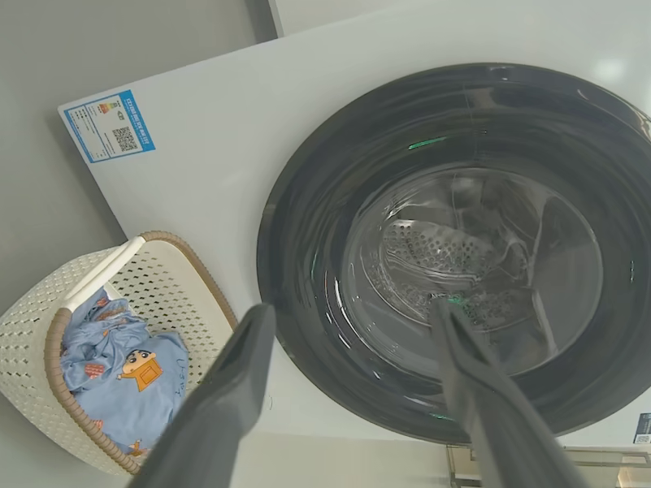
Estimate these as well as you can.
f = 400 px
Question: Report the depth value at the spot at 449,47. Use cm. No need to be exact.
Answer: 36 cm

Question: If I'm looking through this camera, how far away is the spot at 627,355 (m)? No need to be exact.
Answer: 0.42 m

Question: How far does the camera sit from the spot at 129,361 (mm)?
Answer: 502 mm

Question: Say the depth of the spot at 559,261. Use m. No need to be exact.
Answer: 0.45 m

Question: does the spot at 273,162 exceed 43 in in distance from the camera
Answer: No

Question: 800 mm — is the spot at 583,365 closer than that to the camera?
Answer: Yes

